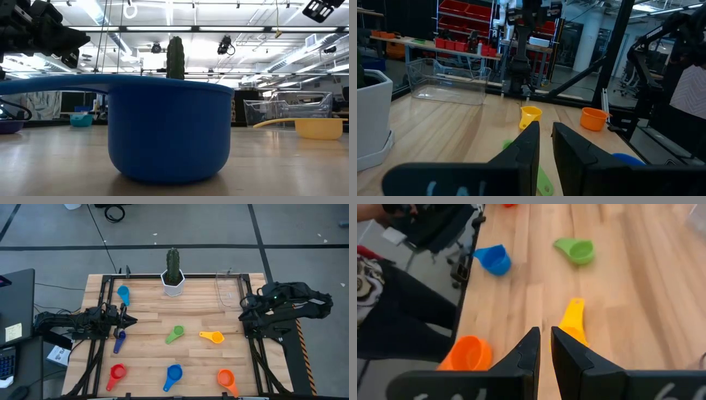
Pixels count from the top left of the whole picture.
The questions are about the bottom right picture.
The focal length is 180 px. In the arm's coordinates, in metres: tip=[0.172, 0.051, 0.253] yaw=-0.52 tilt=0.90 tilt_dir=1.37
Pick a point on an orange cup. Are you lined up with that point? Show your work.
Orange cup: at (466, 354)
Where the gripper would land if lowered straight down: (586, 375)
Gap right in the image ≈ -0.265 m
Gap up in the image ≈ 0.053 m
Image right, in the arm's axes = (cos(yaw), sin(yaw)) = (cos(-0.52), sin(-0.52)) = (0.868, -0.497)
Image up, in the arm's axes = (-sin(yaw), cos(yaw)) = (0.497, 0.868)
Move = gap right · image right + gap up · image up = -0.265 · (0.868, -0.497) + 0.053 · (0.497, 0.868) = (-0.204, 0.178) m
Target = tip + move = (0.172, 0.051) + (-0.204, 0.178) = (-0.032, 0.229) m
Distance to move = √((-0.204)² + 0.178²) = 0.271 m
Lined up (within 0.02 m)? 0.271 ≥ 0.02, so no
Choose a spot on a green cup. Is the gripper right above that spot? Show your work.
Green cup: at (576, 250)
Where the gripper would land if lowered straight down: (586, 375)
Gap right in the image ≈ 0.017 m (measured in the arm's xy plane; from this camera angle, the point appears left of the landing spot)
Gap up in the image ≈ 0.288 m
Image right, in the arm's axes = (cos(yaw), sin(yaw)) = (cos(-0.52), sin(-0.52)) = (0.868, -0.497)
Image up, in the arm's axes = (-sin(yaw), cos(yaw)) = (0.497, 0.868)
Move = gap right · image right + gap up · image up = 0.017 · (0.868, -0.497) + 0.288 · (0.497, 0.868) = (0.158, 0.242) m
Target = tip + move = (0.172, 0.051) + (0.158, 0.242) = (0.330, 0.293) m
Distance to move = √(0.158² + 0.242²) = 0.289 m
Lined up (within 0.02 m)? 0.289 ≥ 0.02, so no
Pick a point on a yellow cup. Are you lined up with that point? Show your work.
Yellow cup: at (573, 320)
Where the gripper would land if lowered straight down: (586, 375)
Gap right in the image ≈ -0.009 m
Gap up in the image ≈ 0.100 m
Image right, in the arm's axes = (cos(yaw), sin(yaw)) = (cos(-0.52), sin(-0.52)) = (0.868, -0.497)
Image up, in the arm's axes = (-sin(yaw), cos(yaw)) = (0.497, 0.868)
Move = gap right · image right + gap up · image up = -0.009 · (0.868, -0.497) + 0.100 · (0.497, 0.868) = (0.042, 0.091) m
Target = tip + move = (0.172, 0.051) + (0.042, 0.091) = (0.214, 0.142) m
Distance to move = √(0.042² + 0.091²) = 0.100 m
Lined up (within 0.02 m)? 0.100 ≥ 0.02, so no
